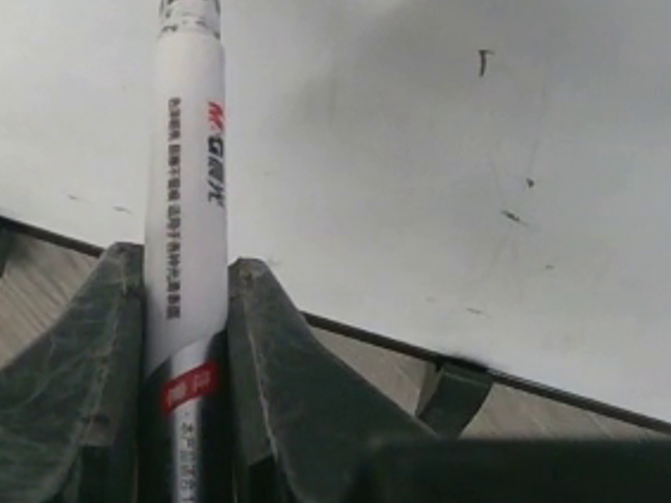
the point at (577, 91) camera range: 190 mm.
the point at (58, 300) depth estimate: 319 mm.
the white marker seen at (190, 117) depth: 129 mm.
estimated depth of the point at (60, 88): 229 mm.
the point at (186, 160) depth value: 127 mm.
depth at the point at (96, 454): 79 mm.
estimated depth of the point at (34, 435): 81 mm.
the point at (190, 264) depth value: 119 mm.
